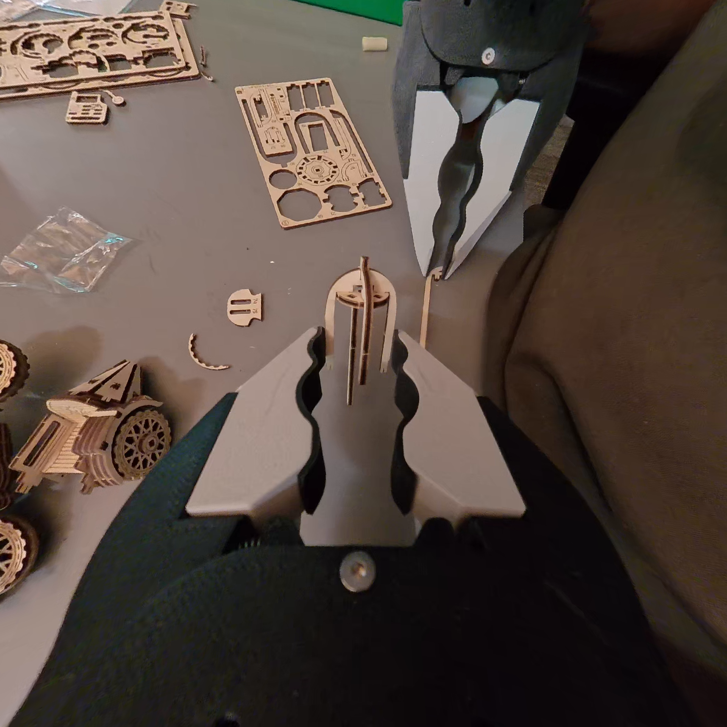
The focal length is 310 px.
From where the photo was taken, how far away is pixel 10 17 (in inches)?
11.07

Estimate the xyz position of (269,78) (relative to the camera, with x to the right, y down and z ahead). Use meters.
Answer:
(-0.088, -0.269, 0.287)

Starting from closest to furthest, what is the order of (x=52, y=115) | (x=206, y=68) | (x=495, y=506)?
(x=495, y=506) → (x=52, y=115) → (x=206, y=68)

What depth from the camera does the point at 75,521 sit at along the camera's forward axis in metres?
0.154

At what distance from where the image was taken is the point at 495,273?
0.765 ft

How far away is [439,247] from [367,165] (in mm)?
100

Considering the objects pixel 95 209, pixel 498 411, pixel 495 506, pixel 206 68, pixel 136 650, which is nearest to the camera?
pixel 136 650

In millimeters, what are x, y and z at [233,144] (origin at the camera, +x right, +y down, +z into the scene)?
(-108, -183, 255)

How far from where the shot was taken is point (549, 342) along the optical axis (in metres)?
0.157

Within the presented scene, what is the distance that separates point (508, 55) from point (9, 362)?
0.285 metres

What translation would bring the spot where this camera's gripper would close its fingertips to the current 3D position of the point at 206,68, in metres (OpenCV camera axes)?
(-0.146, -0.260, 0.131)

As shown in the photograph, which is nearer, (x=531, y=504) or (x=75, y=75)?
(x=531, y=504)

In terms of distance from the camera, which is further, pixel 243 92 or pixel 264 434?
pixel 243 92

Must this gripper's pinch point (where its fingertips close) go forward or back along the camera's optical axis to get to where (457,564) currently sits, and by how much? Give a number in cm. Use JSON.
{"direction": "back", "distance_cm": 10.2}

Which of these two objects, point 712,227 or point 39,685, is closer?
point 39,685

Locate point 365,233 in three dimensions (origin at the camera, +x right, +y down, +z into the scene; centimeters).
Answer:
(0.2, -10.0, 23.6)

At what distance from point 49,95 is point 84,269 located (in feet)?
0.610

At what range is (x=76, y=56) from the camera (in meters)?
0.264

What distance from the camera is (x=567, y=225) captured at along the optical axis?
18.5 cm

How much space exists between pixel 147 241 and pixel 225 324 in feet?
0.292

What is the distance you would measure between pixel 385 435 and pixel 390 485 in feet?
0.112

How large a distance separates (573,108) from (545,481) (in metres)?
0.362

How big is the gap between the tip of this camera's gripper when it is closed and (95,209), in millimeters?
226

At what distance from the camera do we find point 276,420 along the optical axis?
0.278ft

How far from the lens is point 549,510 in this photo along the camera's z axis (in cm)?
6.3

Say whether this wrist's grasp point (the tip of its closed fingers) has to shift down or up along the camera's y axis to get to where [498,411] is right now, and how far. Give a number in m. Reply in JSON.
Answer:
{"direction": "down", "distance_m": 0.028}

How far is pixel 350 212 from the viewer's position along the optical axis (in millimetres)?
236
